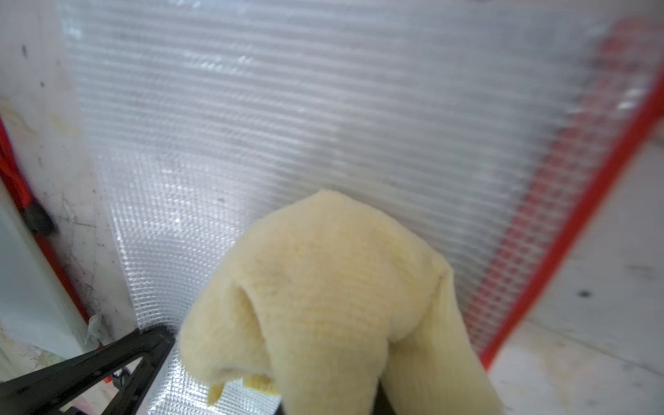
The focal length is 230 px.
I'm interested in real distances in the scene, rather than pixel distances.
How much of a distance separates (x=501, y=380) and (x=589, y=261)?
5.5 centimetres

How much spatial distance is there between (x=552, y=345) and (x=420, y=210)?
6.4 cm

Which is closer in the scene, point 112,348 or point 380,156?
point 380,156

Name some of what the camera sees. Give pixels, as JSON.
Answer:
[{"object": "folded yellow cloth", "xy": [323, 295]}]

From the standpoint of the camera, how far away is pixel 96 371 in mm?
127

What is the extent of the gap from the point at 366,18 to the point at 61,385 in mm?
203

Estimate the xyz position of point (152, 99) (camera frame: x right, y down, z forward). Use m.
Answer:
(-0.071, -0.039, 0.093)

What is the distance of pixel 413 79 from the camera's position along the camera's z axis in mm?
65

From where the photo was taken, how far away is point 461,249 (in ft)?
0.256

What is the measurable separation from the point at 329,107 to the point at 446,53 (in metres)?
0.034

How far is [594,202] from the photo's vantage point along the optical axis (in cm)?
6.3

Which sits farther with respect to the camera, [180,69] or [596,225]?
[180,69]

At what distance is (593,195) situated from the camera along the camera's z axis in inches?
2.45

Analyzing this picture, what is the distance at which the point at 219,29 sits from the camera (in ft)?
0.249

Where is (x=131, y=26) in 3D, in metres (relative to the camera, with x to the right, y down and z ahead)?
(-0.073, -0.061, 0.085)

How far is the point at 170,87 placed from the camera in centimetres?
8.8

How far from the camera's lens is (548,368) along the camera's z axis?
8.4 centimetres
